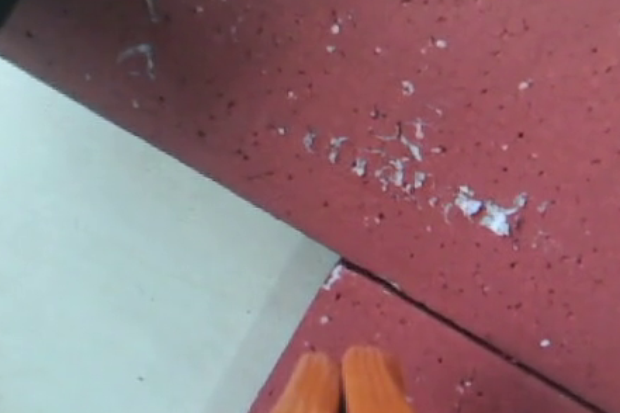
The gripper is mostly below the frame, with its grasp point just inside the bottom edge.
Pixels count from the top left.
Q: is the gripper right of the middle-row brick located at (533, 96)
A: No
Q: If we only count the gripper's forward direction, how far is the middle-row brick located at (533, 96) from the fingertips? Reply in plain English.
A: Moving straight along its axis, the tool tip reaches the level of the middle-row brick located at (533, 96) after 6.0 cm.
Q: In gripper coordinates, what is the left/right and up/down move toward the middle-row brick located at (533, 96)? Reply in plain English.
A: To line the gripper up with the middle-row brick located at (533, 96) in its own frame, it should move 4.4 cm right and 4.2 cm up.
